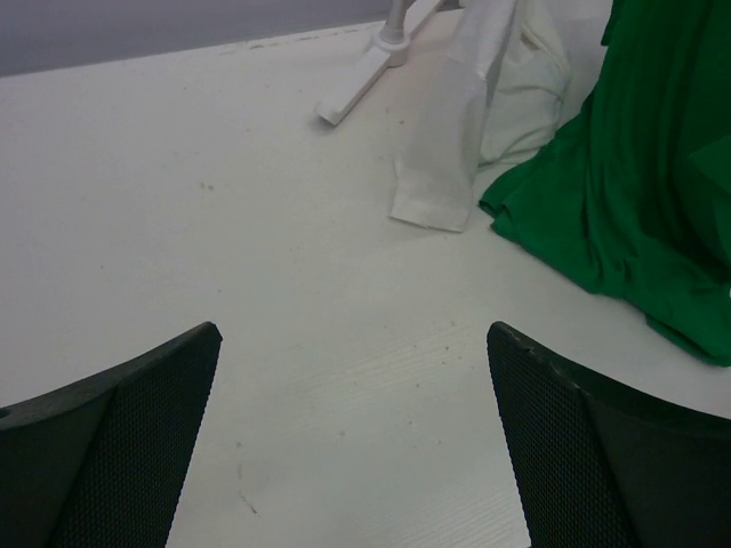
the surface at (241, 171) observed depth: 52.9cm
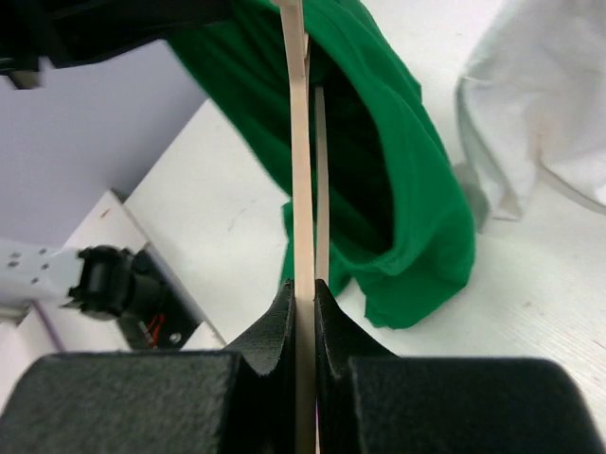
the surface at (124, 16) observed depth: 16.8cm
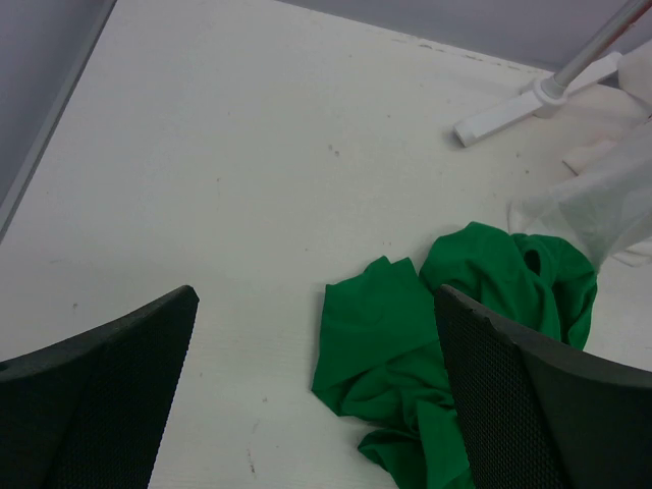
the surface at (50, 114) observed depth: 43.1cm
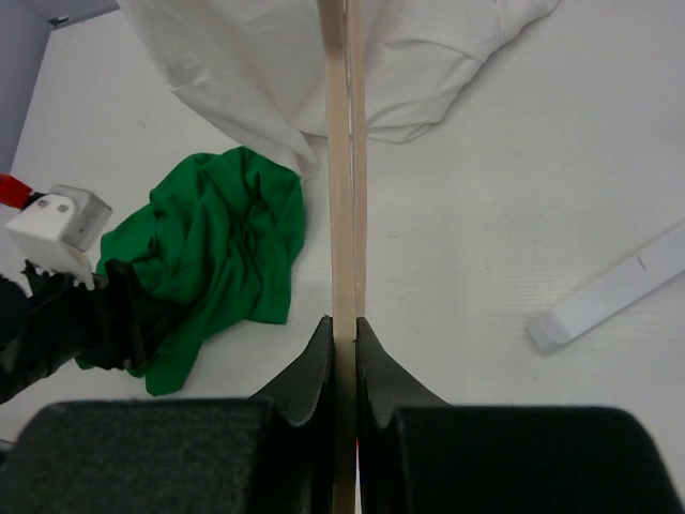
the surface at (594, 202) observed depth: 36.4cm
